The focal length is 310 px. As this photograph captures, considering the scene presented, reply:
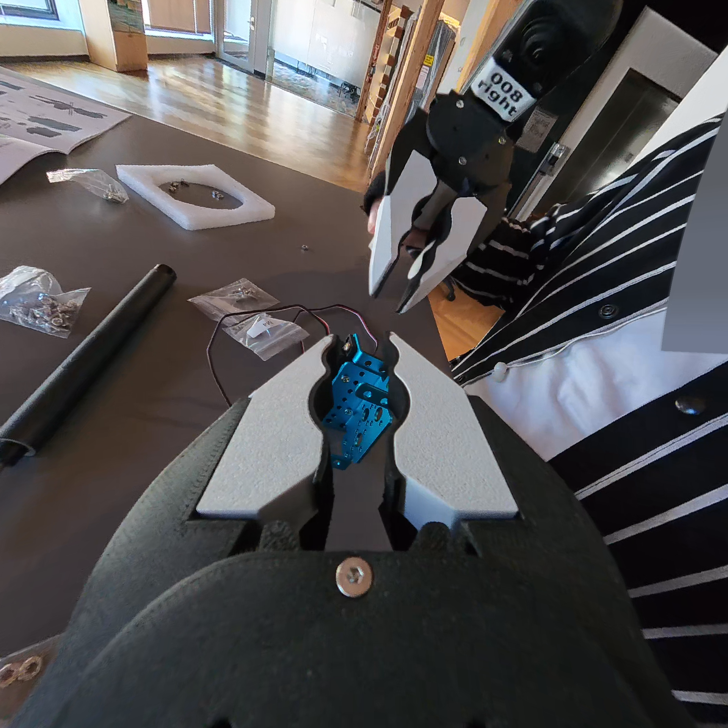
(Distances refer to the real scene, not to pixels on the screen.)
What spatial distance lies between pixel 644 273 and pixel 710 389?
0.111 metres

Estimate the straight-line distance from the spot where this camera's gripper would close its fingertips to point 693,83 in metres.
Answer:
6.166

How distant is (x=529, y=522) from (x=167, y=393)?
19.4 cm

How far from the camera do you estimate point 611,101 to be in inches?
149.43

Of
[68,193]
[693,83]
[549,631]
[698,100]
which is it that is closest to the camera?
[549,631]

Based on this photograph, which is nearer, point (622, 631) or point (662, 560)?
point (622, 631)

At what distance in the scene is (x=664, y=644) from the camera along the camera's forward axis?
0.216m

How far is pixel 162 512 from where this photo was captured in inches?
2.50

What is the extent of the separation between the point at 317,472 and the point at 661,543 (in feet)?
0.869

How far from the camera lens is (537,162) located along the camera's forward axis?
421.8 cm

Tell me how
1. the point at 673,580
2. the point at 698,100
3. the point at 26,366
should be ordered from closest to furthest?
the point at 26,366, the point at 673,580, the point at 698,100

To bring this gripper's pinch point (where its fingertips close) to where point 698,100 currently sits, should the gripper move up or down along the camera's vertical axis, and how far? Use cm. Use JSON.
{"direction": "up", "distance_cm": 161.7}

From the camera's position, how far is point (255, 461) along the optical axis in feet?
0.244

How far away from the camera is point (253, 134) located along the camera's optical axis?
399.2cm

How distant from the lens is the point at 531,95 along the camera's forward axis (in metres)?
0.191

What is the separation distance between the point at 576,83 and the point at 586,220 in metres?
5.206

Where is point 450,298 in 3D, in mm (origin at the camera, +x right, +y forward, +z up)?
(757, 2670, 568)

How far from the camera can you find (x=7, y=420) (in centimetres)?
14.7

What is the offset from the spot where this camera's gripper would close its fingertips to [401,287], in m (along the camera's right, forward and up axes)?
(0.046, 0.218, 0.078)

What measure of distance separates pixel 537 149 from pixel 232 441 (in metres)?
5.534

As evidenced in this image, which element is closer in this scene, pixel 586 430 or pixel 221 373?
pixel 221 373

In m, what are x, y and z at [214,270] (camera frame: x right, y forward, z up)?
(-0.135, 0.276, 0.084)

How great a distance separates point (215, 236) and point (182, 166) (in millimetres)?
138

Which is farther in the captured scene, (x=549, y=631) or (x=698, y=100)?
(x=698, y=100)

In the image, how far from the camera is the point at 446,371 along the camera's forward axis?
287 mm

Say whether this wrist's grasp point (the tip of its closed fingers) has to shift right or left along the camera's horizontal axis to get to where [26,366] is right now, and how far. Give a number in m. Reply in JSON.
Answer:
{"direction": "left", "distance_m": 0.184}

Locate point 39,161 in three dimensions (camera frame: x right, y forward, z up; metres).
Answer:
(-0.325, 0.305, 0.203)
